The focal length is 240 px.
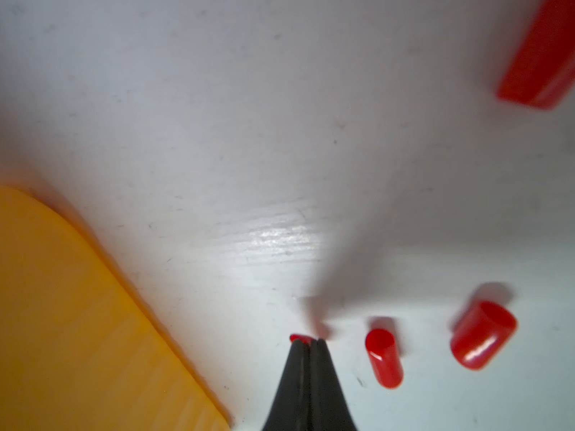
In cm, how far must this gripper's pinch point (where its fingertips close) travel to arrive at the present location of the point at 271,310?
2.2

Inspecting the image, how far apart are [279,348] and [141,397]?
0.217 feet

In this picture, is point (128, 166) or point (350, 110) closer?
point (350, 110)

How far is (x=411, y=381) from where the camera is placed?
0.345 ft

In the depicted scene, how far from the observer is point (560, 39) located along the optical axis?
0.04 m

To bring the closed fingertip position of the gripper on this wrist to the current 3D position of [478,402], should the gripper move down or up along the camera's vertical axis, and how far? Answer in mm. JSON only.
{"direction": "down", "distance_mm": 26}

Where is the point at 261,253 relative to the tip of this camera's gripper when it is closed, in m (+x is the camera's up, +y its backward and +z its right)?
(0.037, 0.001, -0.017)

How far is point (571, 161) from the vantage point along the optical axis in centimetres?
5.2

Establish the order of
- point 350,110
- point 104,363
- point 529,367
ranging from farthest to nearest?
1. point 104,363
2. point 529,367
3. point 350,110

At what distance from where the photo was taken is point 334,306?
97mm

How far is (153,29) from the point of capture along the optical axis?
6.5 cm

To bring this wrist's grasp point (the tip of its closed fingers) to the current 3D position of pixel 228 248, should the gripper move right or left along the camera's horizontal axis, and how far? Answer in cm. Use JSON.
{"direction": "left", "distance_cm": 3.1}

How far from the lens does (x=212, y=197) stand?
0.09m

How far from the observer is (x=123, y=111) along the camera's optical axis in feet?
0.26

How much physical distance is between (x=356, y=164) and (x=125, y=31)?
71mm

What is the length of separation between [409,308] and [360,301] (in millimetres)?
17

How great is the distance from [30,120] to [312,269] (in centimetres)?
11.3

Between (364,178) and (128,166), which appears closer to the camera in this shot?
(364,178)

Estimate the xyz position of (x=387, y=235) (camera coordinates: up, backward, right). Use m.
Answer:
(-0.006, -0.075, 0.032)

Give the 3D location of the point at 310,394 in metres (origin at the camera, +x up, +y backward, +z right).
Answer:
(-0.049, -0.071, 0.007)

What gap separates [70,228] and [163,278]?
43mm

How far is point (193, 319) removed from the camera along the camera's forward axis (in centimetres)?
13.0

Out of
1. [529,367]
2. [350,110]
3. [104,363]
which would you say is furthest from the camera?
[104,363]

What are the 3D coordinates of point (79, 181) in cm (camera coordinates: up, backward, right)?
(1.2, -10.2, -8.1)

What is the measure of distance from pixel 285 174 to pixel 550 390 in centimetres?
12.6

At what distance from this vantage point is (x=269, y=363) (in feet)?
0.43

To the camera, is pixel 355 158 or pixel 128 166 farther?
pixel 128 166
